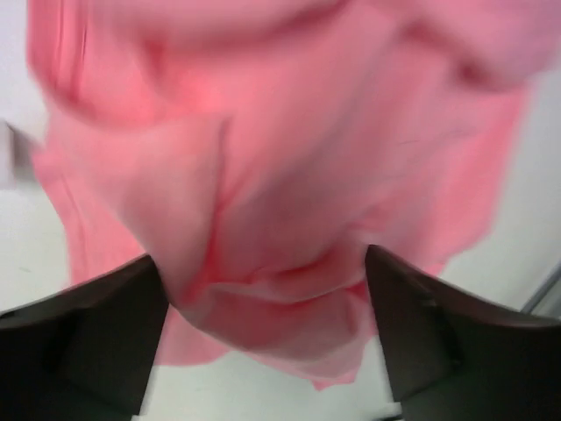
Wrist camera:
[INFO] deeper of the spot at pixel (27, 28) and the spot at pixel (171, 395): The spot at pixel (171, 395).
[INFO] the spot at pixel (416, 296) depth (from camera): 91 millimeters.
[INFO] est. distance the spot at pixel (27, 28) to the spot at pixel (331, 407): 319 millimeters.
[INFO] foreground pick, the spot at pixel (84, 111) vs the spot at pixel (331, 407): The spot at pixel (84, 111).
